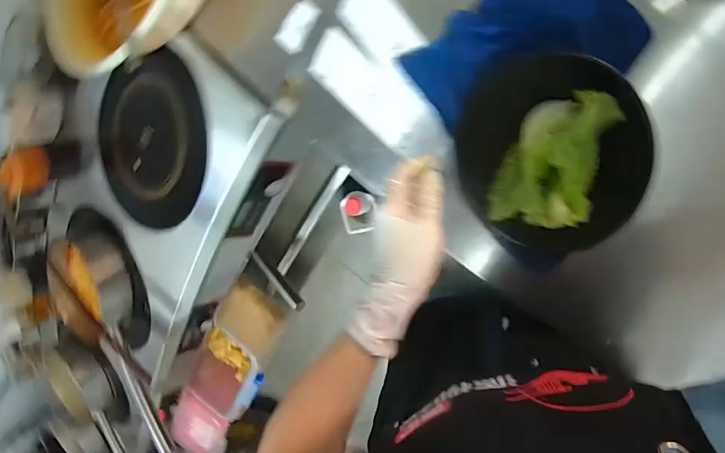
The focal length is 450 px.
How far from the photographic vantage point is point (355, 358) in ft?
1.27

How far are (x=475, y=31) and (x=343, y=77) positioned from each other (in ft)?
0.53

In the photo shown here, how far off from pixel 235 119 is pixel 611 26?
47.0 centimetres

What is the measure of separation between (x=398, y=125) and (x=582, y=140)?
208mm

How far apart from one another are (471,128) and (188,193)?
16.49 inches

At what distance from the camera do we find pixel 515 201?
0.42 metres

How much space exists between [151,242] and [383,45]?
489 mm

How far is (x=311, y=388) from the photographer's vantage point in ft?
1.28

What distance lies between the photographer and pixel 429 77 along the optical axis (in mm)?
468

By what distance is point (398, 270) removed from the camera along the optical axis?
378mm

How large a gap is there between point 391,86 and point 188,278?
1.426 ft

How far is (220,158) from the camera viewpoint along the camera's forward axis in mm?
598

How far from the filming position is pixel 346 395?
0.39 meters

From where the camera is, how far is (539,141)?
0.40 m

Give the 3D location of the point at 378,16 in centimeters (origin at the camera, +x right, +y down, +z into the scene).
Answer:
(0.7, -23.4, 47.5)

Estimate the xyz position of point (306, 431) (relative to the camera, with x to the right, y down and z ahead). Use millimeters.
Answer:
(-60, 178, 373)

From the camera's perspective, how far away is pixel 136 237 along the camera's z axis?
710 mm

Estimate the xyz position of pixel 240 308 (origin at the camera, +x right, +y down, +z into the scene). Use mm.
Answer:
(-327, 211, 1147)
